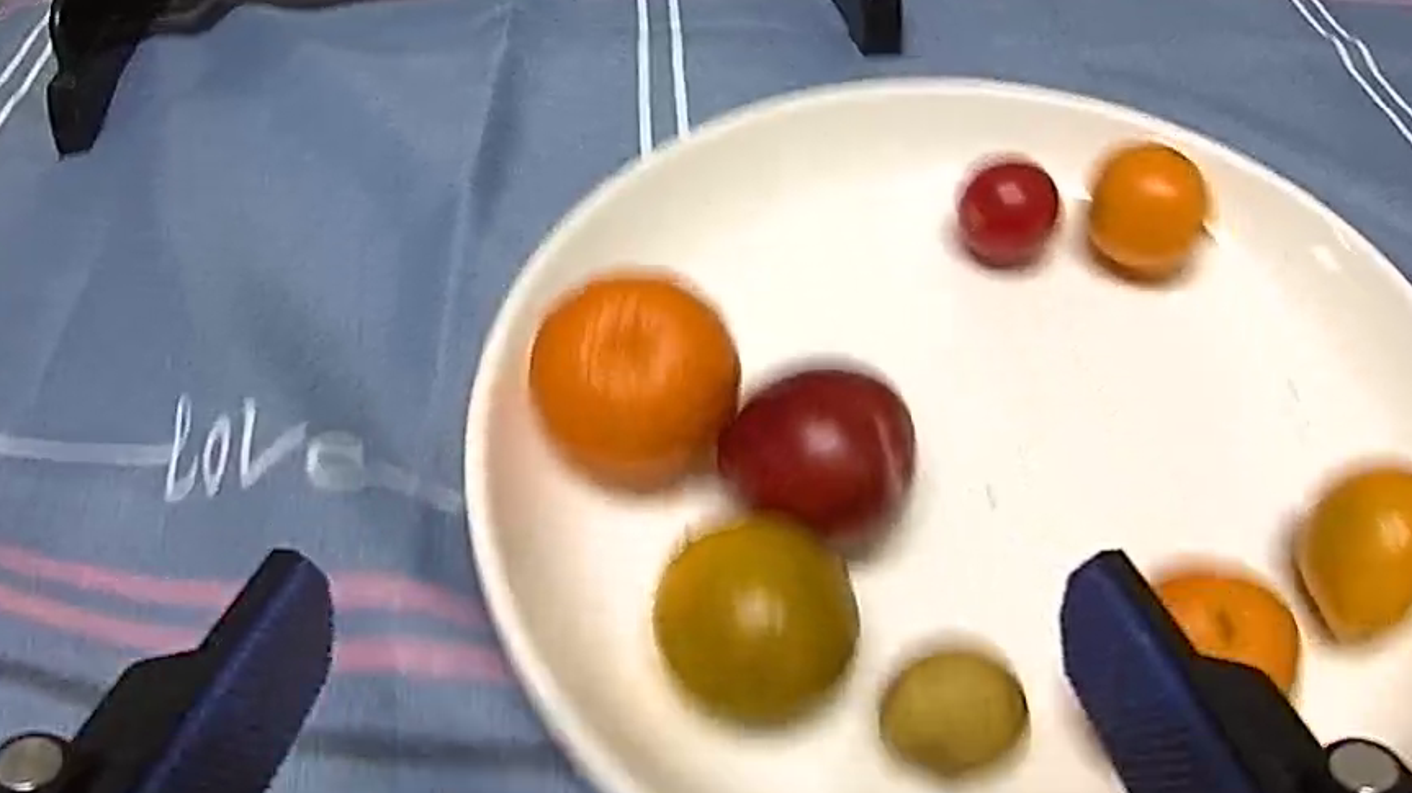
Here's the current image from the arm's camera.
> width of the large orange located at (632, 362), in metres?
About 0.044 metres across.
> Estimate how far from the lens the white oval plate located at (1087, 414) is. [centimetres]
I'd estimate 24.3 centimetres.
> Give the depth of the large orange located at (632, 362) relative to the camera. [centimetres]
The camera is 21.0 centimetres from the large orange located at (632, 362).
